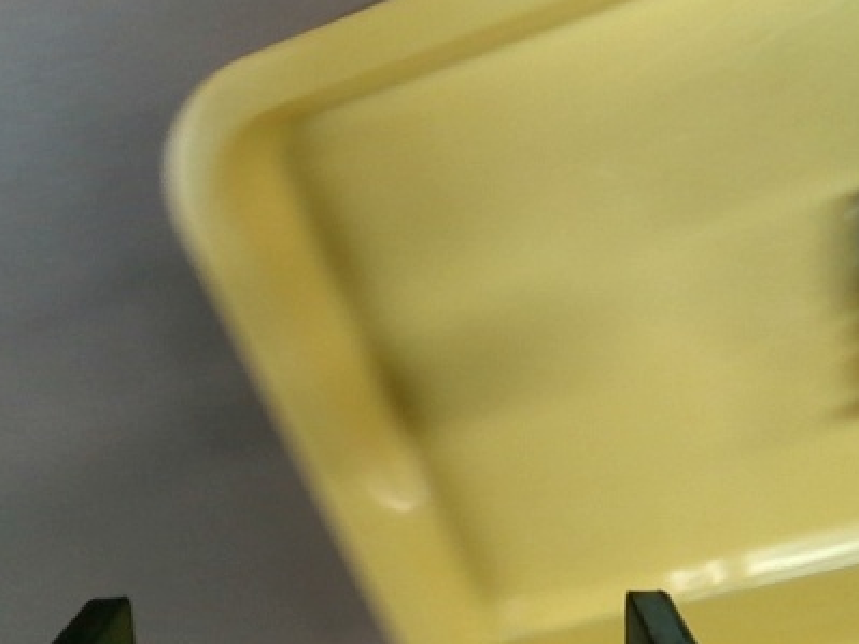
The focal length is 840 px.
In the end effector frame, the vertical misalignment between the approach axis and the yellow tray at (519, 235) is 70 mm up.
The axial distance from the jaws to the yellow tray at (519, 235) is 100 mm.
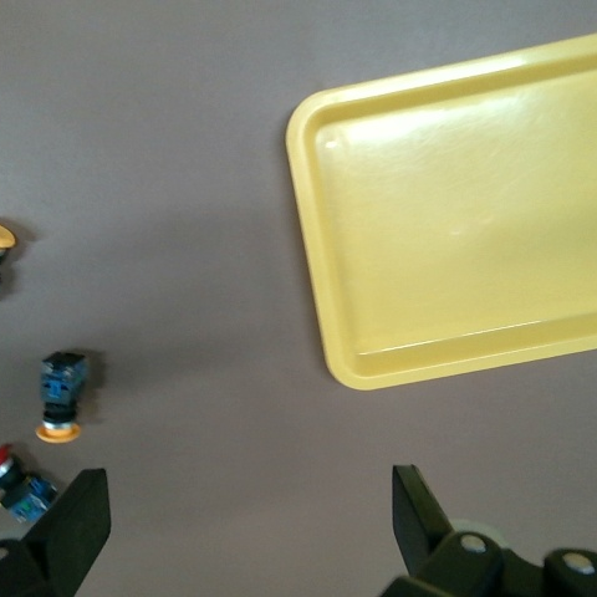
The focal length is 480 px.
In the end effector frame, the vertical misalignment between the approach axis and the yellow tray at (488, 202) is 116 mm up.
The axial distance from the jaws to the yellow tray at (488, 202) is 278 mm.
